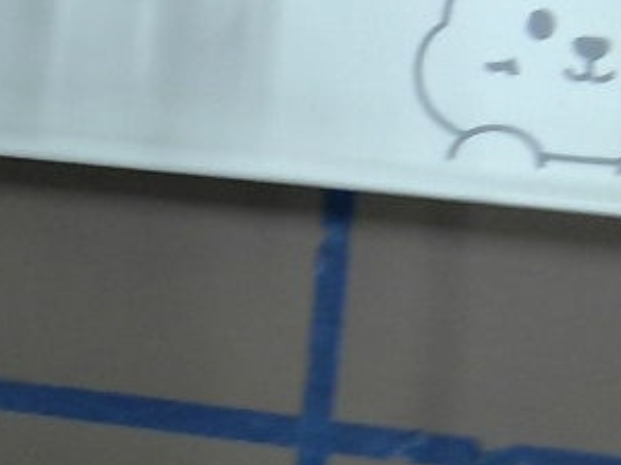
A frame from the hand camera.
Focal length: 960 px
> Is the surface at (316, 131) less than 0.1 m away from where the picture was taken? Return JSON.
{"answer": false}
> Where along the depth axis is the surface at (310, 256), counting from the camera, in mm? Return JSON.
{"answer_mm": 300}
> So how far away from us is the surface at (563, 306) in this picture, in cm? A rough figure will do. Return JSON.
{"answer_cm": 30}
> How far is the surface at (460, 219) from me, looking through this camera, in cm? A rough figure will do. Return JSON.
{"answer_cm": 30}
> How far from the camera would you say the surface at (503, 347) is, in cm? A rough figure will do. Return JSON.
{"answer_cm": 30}
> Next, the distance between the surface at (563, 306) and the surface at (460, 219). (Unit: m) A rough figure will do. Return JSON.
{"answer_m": 0.04}
